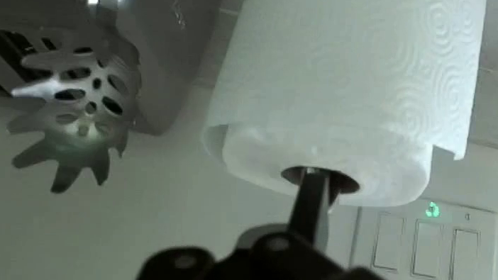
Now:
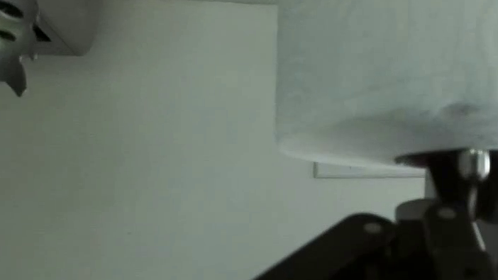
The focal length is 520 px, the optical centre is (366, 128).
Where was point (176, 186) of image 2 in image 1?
hidden
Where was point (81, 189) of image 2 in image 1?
[124, 259]
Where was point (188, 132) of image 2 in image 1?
[234, 222]
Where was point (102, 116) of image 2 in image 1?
[161, 192]
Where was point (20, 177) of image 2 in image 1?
[73, 236]
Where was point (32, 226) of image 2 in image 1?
out of view
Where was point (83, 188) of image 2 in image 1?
[125, 258]
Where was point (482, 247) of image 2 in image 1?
on the gripper
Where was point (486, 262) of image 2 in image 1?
on the gripper
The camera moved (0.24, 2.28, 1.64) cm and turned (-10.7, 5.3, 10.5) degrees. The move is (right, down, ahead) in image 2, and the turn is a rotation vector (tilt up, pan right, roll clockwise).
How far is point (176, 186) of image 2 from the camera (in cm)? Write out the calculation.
Match in image 1: hidden, so can't triangulate
Depth by eye ≈ 54.5 cm
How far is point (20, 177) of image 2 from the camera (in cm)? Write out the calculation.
Match in image 1: (73, 236)
Lens distortion: small
Without the rotation = (73, 236) rotated by (10.7, -5.3, -10.5) degrees = (34, 198)
Shift in y = 198 − 177 = 21 px
Pixels from centre = 198 − 128 = 70 px
Depth = (focal length × move down − pixels from centre × move ahead) / shift = (520 × 2.28 − 70 × 1.64) / 21 = (1185.6 − 114.8) / 21 = 1070.8 / 21 = 51.0 cm
